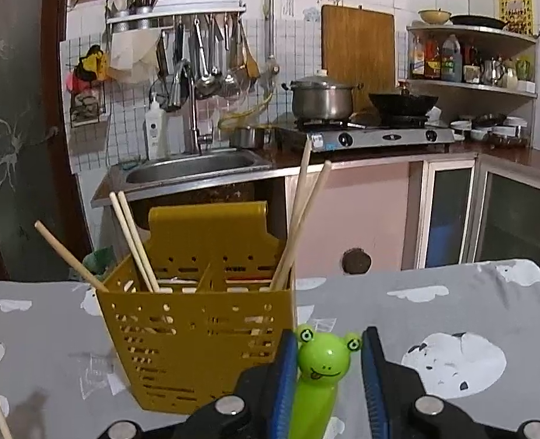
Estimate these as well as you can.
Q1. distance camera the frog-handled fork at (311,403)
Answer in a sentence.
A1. The z-distance from the camera to the frog-handled fork at (311,403) is 4.1 inches.

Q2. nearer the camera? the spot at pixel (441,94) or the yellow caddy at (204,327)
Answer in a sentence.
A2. Of the two, the spot at pixel (441,94) and the yellow caddy at (204,327), the one nearest the camera is the yellow caddy at (204,327).

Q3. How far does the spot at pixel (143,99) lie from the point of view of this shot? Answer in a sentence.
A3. The estimated depth of the spot at pixel (143,99) from the camera is 57.3 inches.

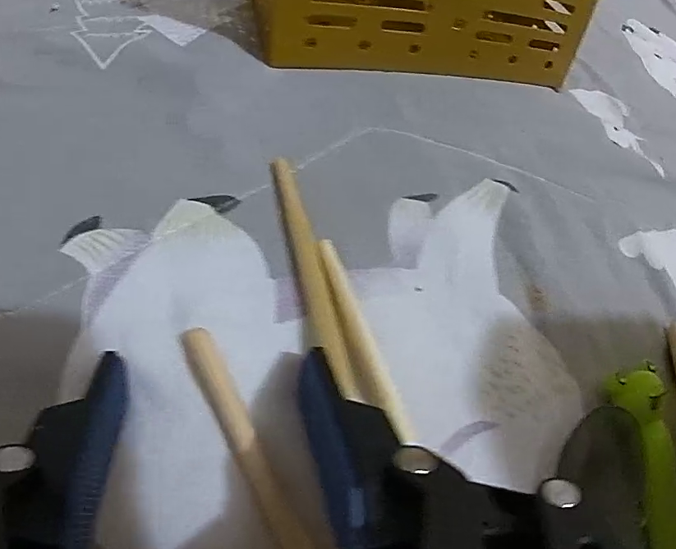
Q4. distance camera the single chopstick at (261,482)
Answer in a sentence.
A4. The z-distance from the camera to the single chopstick at (261,482) is 4.3 inches.

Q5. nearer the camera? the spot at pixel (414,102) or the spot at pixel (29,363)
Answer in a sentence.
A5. Of the two, the spot at pixel (414,102) and the spot at pixel (29,363), the one nearest the camera is the spot at pixel (29,363).

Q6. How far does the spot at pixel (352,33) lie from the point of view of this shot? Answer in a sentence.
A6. The estimated depth of the spot at pixel (352,33) from the camera is 7.3 inches.

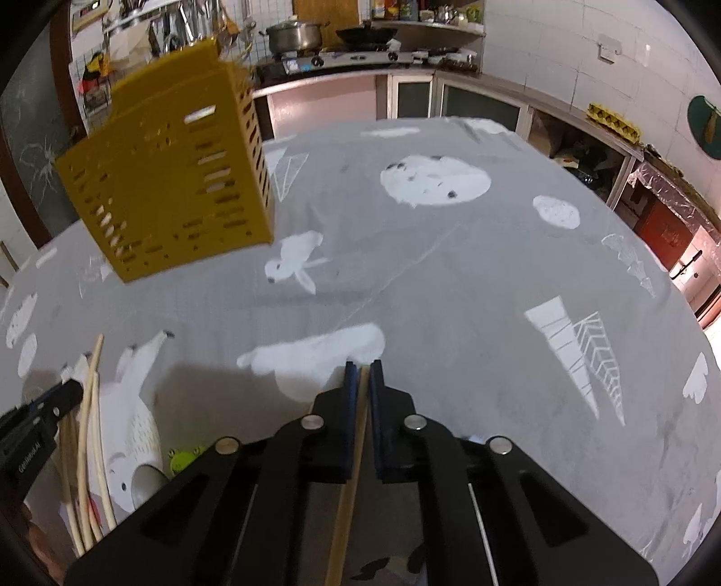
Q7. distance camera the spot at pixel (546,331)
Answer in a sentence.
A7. The z-distance from the camera to the spot at pixel (546,331) is 5.5 inches.

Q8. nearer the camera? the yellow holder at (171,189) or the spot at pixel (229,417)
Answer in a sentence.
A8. Of the two, the yellow holder at (171,189) and the spot at pixel (229,417), the one nearest the camera is the spot at pixel (229,417).

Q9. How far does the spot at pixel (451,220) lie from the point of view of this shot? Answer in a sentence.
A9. The estimated depth of the spot at pixel (451,220) from the camera is 8.0 inches.

